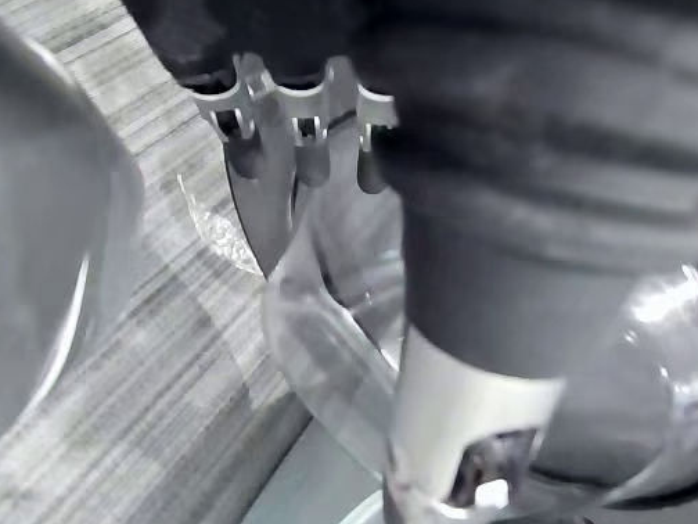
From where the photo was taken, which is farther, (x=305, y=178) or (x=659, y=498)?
(x=659, y=498)

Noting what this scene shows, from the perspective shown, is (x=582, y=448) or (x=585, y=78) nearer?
(x=585, y=78)

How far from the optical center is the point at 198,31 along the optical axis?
0.266 ft

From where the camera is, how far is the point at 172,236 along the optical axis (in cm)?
57.2

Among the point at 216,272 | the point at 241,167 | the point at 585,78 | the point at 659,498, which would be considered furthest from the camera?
the point at 216,272

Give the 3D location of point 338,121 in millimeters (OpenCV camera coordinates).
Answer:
(-4, -50, 148)

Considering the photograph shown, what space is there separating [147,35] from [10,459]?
0.56 meters

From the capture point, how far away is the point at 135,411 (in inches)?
21.30

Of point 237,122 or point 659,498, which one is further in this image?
point 659,498

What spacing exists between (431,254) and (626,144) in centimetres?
2.7

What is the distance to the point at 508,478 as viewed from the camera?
83 millimetres

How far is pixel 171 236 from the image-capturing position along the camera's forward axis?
571 millimetres

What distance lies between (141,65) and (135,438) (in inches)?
18.77

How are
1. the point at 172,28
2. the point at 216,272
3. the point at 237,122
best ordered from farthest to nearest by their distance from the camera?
the point at 216,272
the point at 237,122
the point at 172,28

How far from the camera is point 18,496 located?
0.48m

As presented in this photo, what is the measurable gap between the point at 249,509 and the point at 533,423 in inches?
25.43

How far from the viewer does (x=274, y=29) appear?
0.07 metres

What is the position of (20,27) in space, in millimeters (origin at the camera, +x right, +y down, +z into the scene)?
(-374, -267, 482)

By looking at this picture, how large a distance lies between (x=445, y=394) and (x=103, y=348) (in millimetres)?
559

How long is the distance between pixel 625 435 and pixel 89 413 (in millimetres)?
553

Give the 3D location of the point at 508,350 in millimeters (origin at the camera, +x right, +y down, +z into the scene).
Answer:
(24, 13, 62)

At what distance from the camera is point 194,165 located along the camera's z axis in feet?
1.93

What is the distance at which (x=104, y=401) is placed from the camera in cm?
52.4
